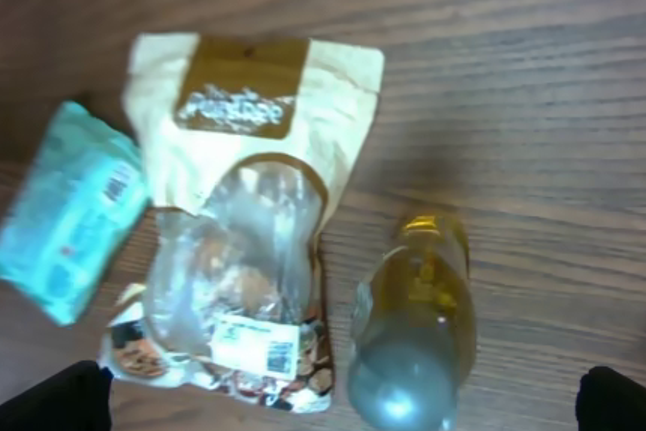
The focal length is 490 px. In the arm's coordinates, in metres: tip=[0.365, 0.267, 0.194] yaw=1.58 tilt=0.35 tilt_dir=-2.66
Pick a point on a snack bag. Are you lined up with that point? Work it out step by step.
Snack bag: at (251, 110)
Where the gripper would land: (413, 231)
Error right in the picture ≈ -0.088 m
Error up in the picture ≈ 0.069 m
Picture right, in the arm's axes = (cos(yaw), sin(yaw)) = (cos(1.58), sin(1.58)) = (-0.009, 1.000)
Picture up, in the arm's axes = (-sin(yaw), cos(yaw)) = (-1.000, -0.009)
Move = error right × picture right + error up × picture up = -0.088 × (-0.009, 1.000) + 0.069 × (-1.000, -0.009) = (-0.068, -0.089) m
Target = tip + move = (0.365, 0.267) + (-0.068, -0.089) = (0.297, 0.178) m
Length of the move = √((-0.068)² + (-0.089)²) = 0.112 m
Lined up (within 0.02 m)? 0.112 ≥ 0.02, so no
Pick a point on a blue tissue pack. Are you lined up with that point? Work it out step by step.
Blue tissue pack: at (78, 206)
Where the gripper would land: (413, 231)
Error right in the picture ≈ -0.212 m
Error up in the picture ≈ 0.011 m
Picture right, in the arm's axes = (cos(yaw), sin(yaw)) = (cos(1.58), sin(1.58)) = (-0.009, 1.000)
Picture up, in the arm's axes = (-sin(yaw), cos(yaw)) = (-1.000, -0.009)
Move = error right × picture right + error up × picture up = -0.212 × (-0.009, 1.000) + 0.011 × (-1.000, -0.009) = (-0.009, -0.212) m
Target = tip + move = (0.365, 0.267) + (-0.009, -0.212) = (0.356, 0.055) m
Length of the move = √((-0.009)² + (-0.212)²) = 0.212 m
Lined up (within 0.02 m)? 0.212 ≥ 0.02, so no
